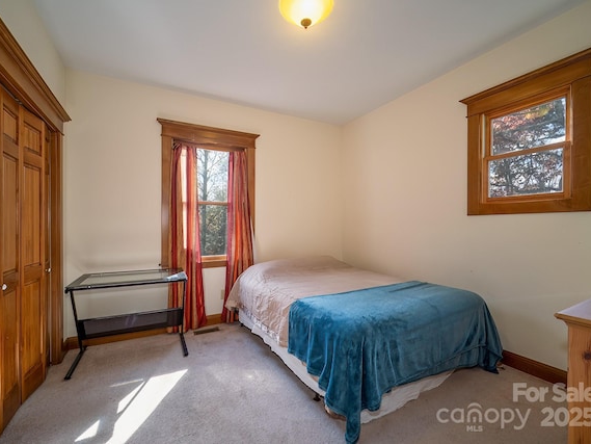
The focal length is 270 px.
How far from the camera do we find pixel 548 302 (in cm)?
219

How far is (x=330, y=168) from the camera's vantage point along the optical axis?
427 centimetres

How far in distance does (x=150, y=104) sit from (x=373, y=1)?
2476 millimetres

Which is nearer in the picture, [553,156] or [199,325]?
[553,156]

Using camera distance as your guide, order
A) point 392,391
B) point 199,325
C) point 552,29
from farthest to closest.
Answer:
point 199,325, point 552,29, point 392,391

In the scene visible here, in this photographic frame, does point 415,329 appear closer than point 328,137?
Yes

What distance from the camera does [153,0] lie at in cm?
183

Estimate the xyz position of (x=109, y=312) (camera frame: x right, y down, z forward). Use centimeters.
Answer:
(-200, 97, 281)

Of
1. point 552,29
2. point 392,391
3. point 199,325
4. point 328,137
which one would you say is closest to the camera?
point 392,391

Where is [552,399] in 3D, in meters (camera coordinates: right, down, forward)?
(1.83, 1.27, 1.97)

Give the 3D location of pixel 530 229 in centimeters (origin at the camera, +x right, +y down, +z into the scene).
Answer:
(194, 6, 228)

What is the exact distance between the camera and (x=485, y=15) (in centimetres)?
205

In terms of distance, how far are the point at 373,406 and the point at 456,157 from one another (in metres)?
2.42

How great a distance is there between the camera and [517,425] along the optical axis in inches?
68.3

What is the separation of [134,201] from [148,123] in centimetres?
90

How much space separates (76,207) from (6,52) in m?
1.56

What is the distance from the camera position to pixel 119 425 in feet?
5.44

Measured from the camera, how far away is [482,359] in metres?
2.31

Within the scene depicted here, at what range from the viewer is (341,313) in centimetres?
183

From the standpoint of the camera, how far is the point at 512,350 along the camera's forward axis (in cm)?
241

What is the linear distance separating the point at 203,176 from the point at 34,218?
5.52 ft

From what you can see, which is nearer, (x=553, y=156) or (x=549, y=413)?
(x=549, y=413)

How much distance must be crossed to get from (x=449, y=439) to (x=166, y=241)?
119 inches
